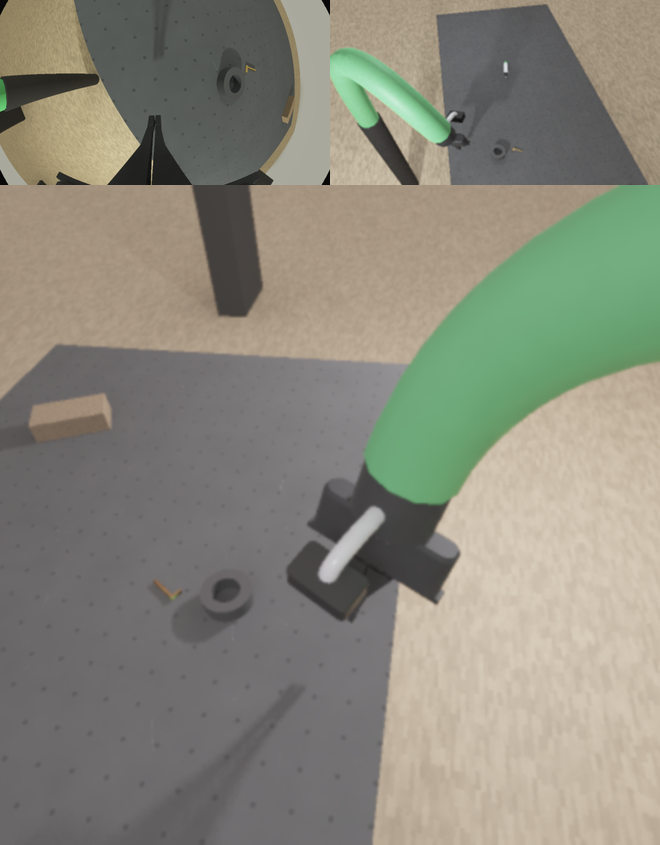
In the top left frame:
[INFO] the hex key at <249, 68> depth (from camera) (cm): 18.5
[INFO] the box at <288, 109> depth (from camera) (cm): 25.7
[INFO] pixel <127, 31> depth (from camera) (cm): 13.6
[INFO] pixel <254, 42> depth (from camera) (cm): 18.8
